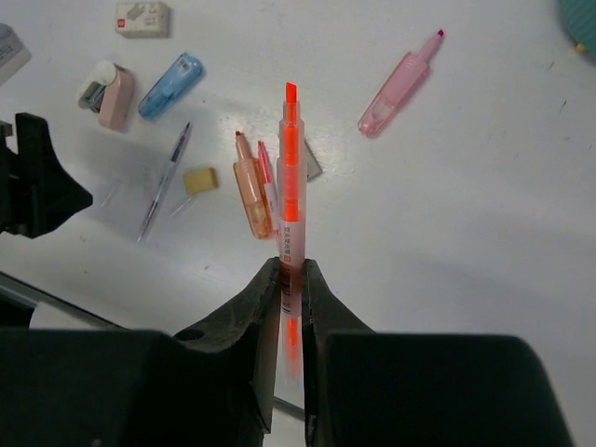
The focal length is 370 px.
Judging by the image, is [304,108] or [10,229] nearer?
[10,229]

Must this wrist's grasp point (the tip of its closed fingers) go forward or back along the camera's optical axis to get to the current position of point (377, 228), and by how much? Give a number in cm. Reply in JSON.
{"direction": "forward", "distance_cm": 21.2}

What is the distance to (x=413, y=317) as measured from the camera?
361 millimetres

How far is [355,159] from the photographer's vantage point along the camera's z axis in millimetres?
360

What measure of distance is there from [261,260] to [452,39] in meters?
0.282

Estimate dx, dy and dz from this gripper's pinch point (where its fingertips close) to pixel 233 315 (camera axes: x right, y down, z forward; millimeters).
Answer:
(-12, 4, -60)

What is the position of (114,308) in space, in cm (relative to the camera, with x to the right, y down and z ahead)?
(-23.0, 10.5, 43.5)

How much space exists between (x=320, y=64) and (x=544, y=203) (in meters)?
0.246

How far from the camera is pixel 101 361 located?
0.033 meters

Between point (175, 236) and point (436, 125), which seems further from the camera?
point (175, 236)

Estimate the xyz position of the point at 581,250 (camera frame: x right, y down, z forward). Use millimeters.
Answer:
(248, 26, 325)

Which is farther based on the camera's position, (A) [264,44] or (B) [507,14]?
(A) [264,44]

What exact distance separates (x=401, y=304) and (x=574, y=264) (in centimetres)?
15.8

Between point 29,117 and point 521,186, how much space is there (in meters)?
0.412

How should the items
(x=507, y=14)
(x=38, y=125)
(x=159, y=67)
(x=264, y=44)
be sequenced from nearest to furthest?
(x=38, y=125)
(x=507, y=14)
(x=264, y=44)
(x=159, y=67)

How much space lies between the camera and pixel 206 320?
0.087 m

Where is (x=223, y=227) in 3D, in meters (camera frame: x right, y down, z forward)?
(-0.090, 0.007, 0.396)

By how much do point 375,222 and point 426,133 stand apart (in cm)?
9.6

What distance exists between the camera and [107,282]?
1.423 feet

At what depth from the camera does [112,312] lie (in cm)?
43.6

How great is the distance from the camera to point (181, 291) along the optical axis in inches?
16.27

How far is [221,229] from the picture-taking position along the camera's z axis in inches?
15.59

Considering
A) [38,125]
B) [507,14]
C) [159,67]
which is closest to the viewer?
[38,125]

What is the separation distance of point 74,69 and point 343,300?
0.401 meters

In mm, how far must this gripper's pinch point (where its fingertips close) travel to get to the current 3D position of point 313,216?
226

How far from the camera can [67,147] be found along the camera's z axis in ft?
1.408

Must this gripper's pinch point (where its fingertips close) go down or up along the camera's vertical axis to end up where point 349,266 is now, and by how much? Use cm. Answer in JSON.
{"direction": "down", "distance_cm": 2.7}
